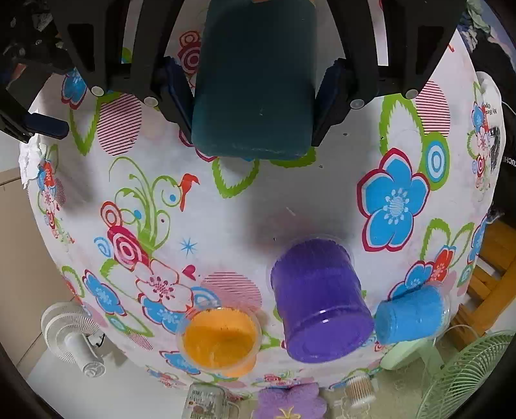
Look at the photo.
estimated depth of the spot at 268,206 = 148 mm
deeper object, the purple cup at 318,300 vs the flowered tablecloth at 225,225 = the flowered tablecloth
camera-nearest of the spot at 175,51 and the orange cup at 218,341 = the spot at 175,51
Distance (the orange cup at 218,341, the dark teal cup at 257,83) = 233 mm
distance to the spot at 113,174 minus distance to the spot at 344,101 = 72 mm
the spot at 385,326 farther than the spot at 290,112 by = 62 mm
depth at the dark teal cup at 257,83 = 79 mm
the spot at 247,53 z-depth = 76 mm
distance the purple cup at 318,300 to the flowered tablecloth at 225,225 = 90 mm
